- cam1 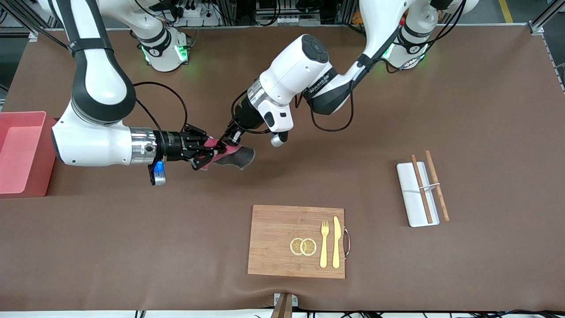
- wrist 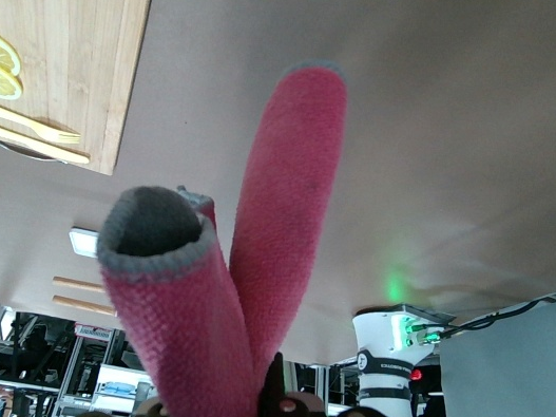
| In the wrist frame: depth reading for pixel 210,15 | 0.374 m |
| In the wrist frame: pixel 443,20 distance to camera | 0.362 m |
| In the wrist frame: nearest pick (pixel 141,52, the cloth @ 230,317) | the cloth @ 230,317 |
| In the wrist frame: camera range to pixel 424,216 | 0.615 m |
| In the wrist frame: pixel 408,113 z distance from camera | 0.451 m |
